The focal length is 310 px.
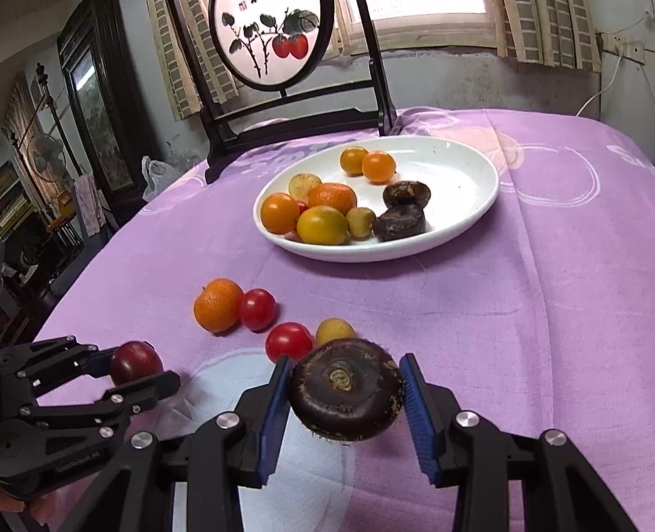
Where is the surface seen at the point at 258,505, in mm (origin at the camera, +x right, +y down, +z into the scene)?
(-41, 129, 124)

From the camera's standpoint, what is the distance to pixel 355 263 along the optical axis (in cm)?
25.1

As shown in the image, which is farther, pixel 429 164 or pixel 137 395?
pixel 429 164

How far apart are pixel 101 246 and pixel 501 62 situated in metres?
2.22

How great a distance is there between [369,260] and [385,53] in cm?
96.7

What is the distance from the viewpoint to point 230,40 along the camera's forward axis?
0.43 meters

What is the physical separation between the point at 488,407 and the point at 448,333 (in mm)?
56

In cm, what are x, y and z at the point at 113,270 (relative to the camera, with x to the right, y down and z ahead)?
(-32.4, 0.1, 37.6)

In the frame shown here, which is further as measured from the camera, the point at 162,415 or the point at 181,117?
the point at 181,117

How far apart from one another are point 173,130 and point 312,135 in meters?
1.27

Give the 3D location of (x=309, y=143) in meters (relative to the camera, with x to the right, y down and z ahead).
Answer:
(-0.034, -0.218, 0.512)

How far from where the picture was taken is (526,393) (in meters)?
0.13

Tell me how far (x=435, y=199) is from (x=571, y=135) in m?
0.29

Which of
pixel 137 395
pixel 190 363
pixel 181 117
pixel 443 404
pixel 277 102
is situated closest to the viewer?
pixel 443 404

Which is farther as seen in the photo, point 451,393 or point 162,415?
point 162,415

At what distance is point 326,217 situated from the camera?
24.0 centimetres

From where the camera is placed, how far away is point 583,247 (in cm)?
18.0

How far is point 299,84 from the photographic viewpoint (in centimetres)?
101.2

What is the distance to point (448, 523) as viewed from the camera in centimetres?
9.3

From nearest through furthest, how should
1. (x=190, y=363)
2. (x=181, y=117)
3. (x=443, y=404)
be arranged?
1. (x=443, y=404)
2. (x=190, y=363)
3. (x=181, y=117)

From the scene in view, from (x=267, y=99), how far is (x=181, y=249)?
991 mm

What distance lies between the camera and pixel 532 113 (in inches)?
15.76

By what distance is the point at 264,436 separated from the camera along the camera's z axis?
7.2 centimetres
